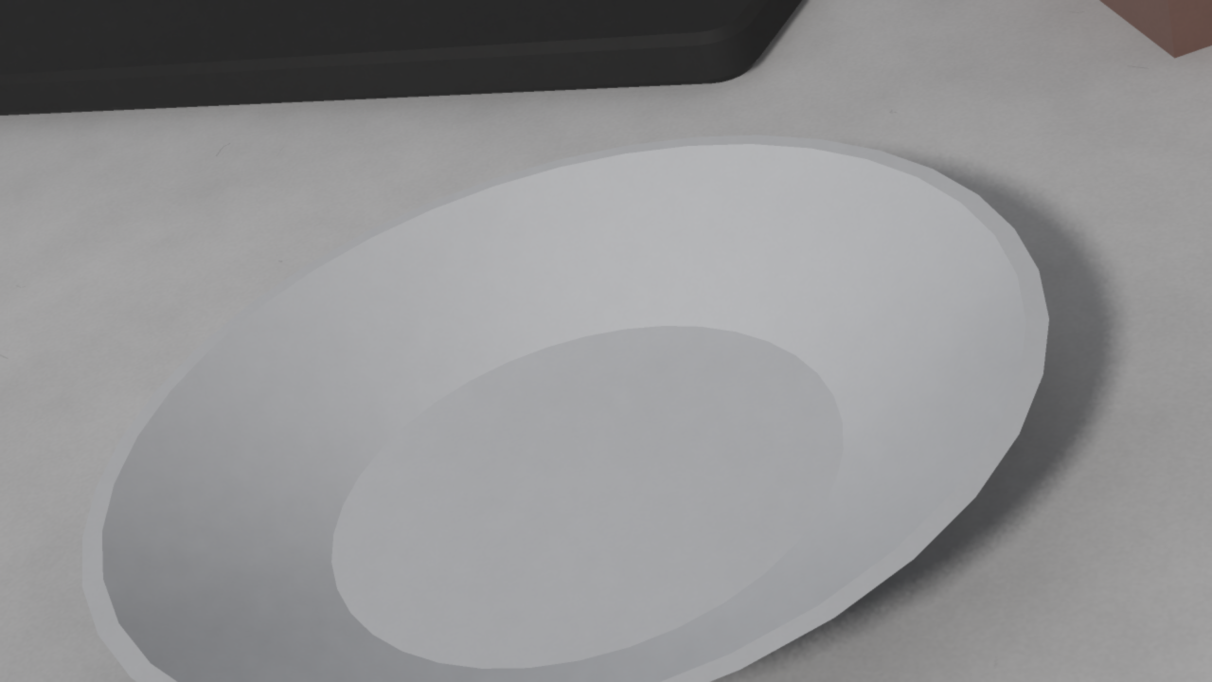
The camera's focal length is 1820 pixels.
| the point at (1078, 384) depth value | 26.4 cm. |
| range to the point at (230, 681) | 23.1 cm. |
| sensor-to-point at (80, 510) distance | 31.0 cm. |
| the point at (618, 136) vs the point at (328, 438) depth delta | 8.1 cm. |
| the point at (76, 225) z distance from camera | 41.2 cm. |
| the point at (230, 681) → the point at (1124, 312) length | 14.2 cm. |
